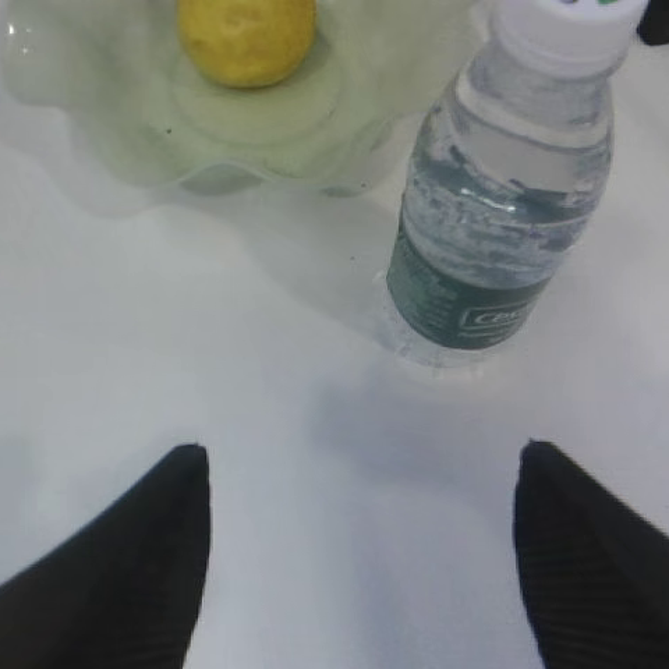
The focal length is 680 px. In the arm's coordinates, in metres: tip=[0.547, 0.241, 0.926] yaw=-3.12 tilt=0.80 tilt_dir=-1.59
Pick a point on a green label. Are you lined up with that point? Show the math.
Green label: at (459, 314)
Where the gripper would land if lowered vertically: (336, 568)
Offset right in the picture ≈ 0.042 m
Offset up in the picture ≈ 0.081 m
Picture right, in the arm's axes = (cos(yaw), sin(yaw)) = (cos(-3.12), sin(-3.12)) = (-1.000, -0.022)
Picture up, in the arm's axes = (-sin(yaw), cos(yaw)) = (0.022, -1.000)
Move = offset right × picture right + offset up × picture up = 0.042 × (-1.000, -0.022) + 0.081 × (0.022, -1.000) = (-0.040, -0.082) m
Target = tip + move = (0.547, 0.241) + (-0.040, -0.082) = (0.507, 0.159) m
Distance to move = √((-0.040)² + (-0.082)²) = 0.091 m
Lined up (within 0.02 m)? 0.091 ≥ 0.02, so no
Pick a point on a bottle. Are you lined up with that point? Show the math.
Bottle: at (509, 166)
Where the gripper would land if lowered vertically: (336, 568)
Offset right in the picture ≈ 0.042 m
Offset up in the picture ≈ 0.093 m
Picture right, in the arm's axes = (cos(yaw), sin(yaw)) = (cos(-3.12), sin(-3.12)) = (-1.000, -0.022)
Picture up, in the arm's axes = (-sin(yaw), cos(yaw)) = (0.022, -1.000)
Move = offset right × picture right + offset up × picture up = 0.042 × (-1.000, -0.022) + 0.093 × (0.022, -1.000) = (-0.040, -0.094) m
Target = tip + move = (0.547, 0.241) + (-0.040, -0.094) = (0.507, 0.147) m
Distance to move = √((-0.040)² + (-0.094)²) = 0.102 m
Lined up (within 0.02 m)? 0.102 ≥ 0.02, so no
